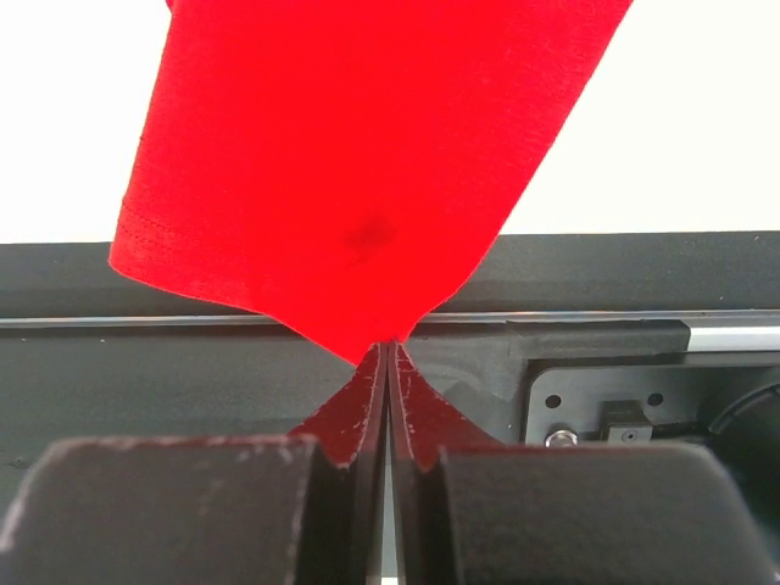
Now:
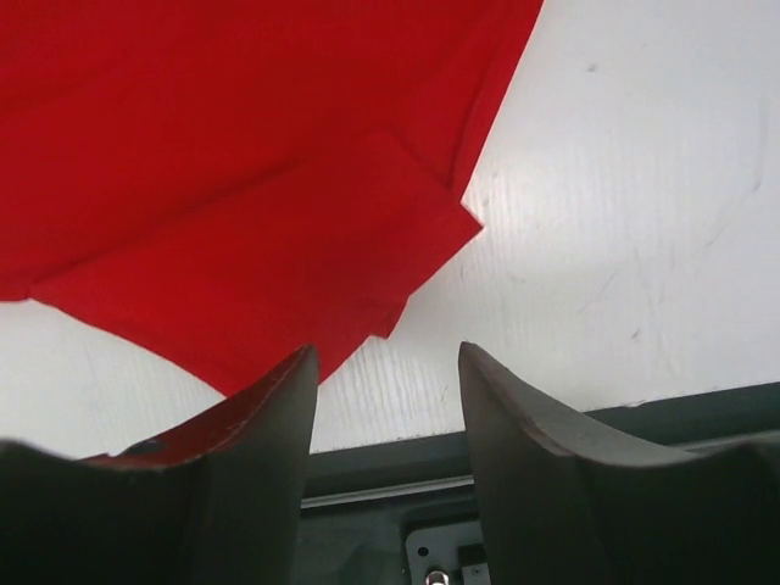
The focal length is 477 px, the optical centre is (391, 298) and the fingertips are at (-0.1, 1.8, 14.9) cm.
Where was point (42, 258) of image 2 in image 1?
out of view
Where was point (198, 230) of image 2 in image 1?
out of view
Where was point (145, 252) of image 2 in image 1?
out of view
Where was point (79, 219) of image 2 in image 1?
out of view
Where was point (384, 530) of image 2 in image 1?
[499, 365]
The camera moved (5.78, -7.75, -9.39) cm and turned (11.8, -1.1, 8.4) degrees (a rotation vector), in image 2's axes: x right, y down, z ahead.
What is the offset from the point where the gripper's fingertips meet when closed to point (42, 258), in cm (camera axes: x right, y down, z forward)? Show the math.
Match in image 1: out of view, so can't triangulate
Estimated depth ≈ 24.1 cm
Right of the camera ≈ -17.9 cm
Down from the camera ≈ -2.0 cm
Offset = (right, down, depth) − fingertips = (-17.9, -2.0, 24.1) − (-0.1, 1.8, 14.9) = (-17.8, -3.8, 9.2) cm
If I closed now, would that point be between the fingertips? no
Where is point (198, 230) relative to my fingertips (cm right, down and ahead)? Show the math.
Match in image 1: out of view, so can't triangulate
Estimated depth ≈ 24.0 cm
Right of the camera = (x − centre x) × depth ÷ focal length = (198 − 391) × 24.0 ÷ 477 = -9.7 cm
Down from the camera = (y − centre y) × depth ÷ focal length = (230 − 298) × 24.0 ÷ 477 = -3.4 cm
Offset = (right, down, depth) − fingertips = (-9.7, -3.4, 24.0) − (-0.1, 1.8, 14.9) = (-9.6, -5.2, 9.1) cm
If I closed now, would that point be between the fingertips? no
